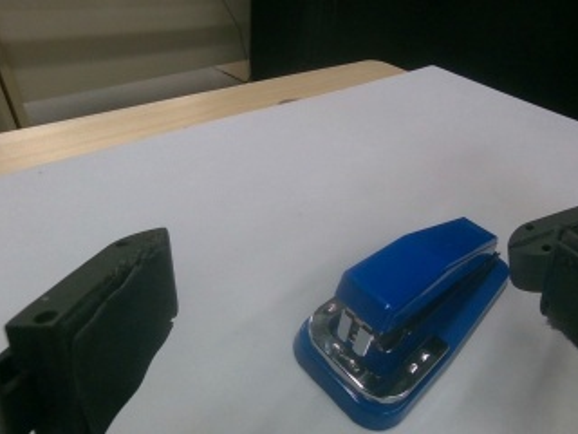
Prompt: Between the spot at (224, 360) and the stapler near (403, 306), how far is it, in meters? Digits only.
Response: 0.084

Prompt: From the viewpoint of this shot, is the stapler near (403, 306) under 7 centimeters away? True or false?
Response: False.

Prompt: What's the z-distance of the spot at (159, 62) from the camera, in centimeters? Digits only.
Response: 150.9

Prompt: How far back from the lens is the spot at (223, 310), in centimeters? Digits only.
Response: 19.3

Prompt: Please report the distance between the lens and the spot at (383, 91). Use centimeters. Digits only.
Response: 44.9

